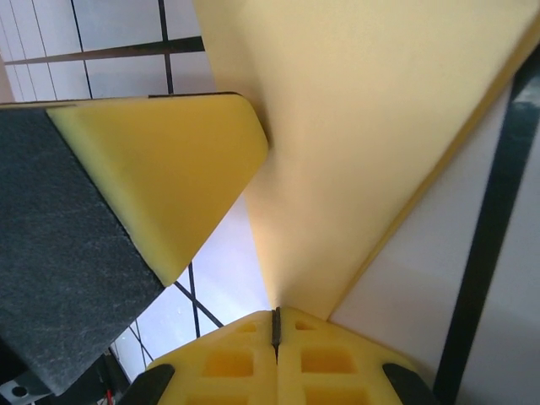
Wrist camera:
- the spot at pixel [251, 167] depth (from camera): 0.074 m
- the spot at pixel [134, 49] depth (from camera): 0.125 m
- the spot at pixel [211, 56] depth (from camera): 0.089 m
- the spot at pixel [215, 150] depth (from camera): 0.067 m
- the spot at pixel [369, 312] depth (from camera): 0.071 m
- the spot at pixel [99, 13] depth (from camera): 0.143 m
